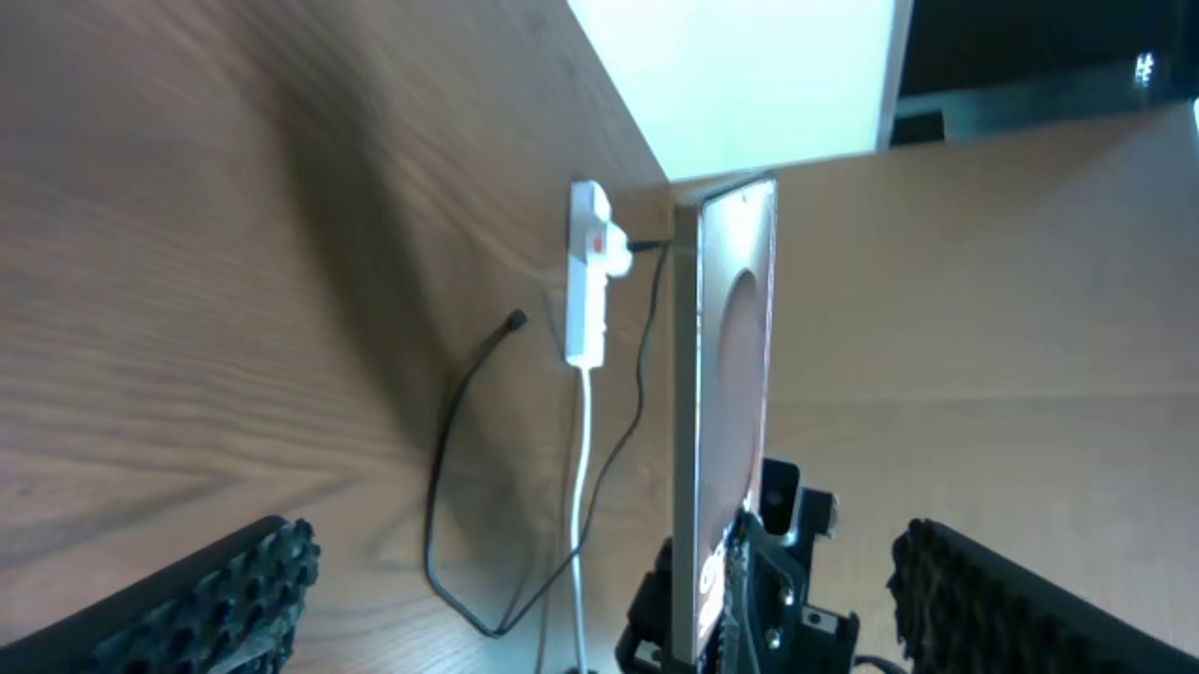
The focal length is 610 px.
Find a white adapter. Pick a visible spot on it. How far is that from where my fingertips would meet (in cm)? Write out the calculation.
Where the fingertips would meet: pixel (597, 553), depth ≈ 9.5 cm
White adapter: pixel (596, 242), depth ≈ 64.2 cm
Forward = object depth − fingertip depth = 64.2 − 9.5 = 54.7 cm
Right of the fingertips ≈ -0.7 cm
Down from the fingertips ≈ -13.4 cm
Total distance = √(forward² + right² + down²) = √(54.7² + (-0.7)² + (-13.4)²) = 56.3 cm
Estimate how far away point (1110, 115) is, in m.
0.86
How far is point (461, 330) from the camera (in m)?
0.47
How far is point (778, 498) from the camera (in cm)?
31.9
